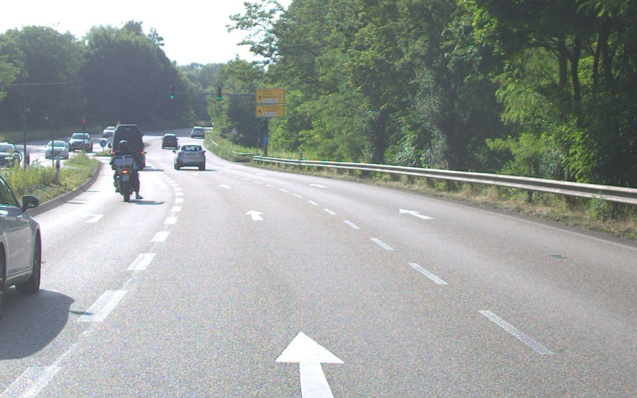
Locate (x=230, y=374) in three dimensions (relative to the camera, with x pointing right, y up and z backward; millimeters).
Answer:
(-598, -1189, -10578)

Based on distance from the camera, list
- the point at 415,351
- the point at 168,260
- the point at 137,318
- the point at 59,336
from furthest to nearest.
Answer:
the point at 168,260, the point at 137,318, the point at 59,336, the point at 415,351

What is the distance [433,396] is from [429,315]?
4.53 metres

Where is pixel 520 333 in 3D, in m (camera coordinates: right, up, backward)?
(1.67, -1.11, -12.90)

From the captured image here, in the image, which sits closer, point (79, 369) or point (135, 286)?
point (79, 369)

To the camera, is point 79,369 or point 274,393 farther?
point 79,369

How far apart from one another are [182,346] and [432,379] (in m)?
2.49

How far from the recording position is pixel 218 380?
33.9 feet

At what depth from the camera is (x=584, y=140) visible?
40.7 metres

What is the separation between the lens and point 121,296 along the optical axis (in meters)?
16.1

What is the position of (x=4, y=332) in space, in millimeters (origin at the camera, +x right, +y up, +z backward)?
(-2649, -1118, -13061)

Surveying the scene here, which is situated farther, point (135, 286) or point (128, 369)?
point (135, 286)

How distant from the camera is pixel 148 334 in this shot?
12790 mm

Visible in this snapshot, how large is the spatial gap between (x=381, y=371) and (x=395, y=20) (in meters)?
58.8

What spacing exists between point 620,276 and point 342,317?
5.26 metres

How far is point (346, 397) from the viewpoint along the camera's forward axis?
31.7 feet

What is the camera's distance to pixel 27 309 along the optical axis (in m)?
14.8

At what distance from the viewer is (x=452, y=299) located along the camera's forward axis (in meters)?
15.8

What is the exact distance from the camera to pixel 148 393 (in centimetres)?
978

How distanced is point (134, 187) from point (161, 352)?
33117 millimetres

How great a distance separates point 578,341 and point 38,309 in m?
5.28

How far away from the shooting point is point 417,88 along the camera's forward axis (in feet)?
222

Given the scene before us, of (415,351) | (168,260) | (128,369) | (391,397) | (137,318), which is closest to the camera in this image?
(391,397)
